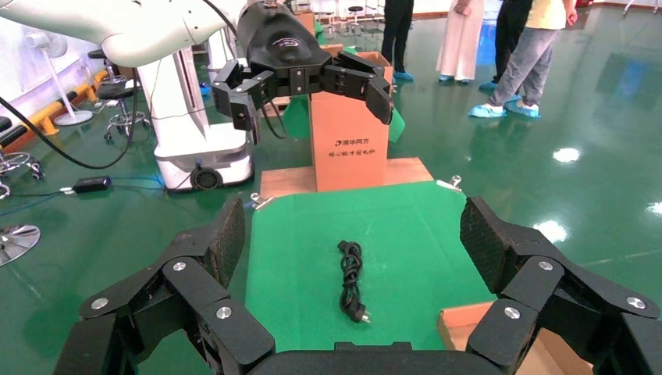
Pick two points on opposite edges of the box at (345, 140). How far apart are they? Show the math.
Actual size ≈ 45.2 cm
Edge pixels: (312, 142), (387, 138)
Size in pixels = √((387 - 312)² + (142 - 138)²) = 75 px
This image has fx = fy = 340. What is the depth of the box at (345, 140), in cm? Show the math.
Depth = focal length × actual size / size in pixels = 340 × 45.2 / 75 = 204.9 cm
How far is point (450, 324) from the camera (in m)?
0.598
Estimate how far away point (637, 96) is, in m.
3.384
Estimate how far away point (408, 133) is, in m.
2.942
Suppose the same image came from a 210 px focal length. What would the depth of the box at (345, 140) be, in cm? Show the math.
Depth = focal length × actual size / size in pixels = 210 × 45.2 / 75 = 126.6 cm
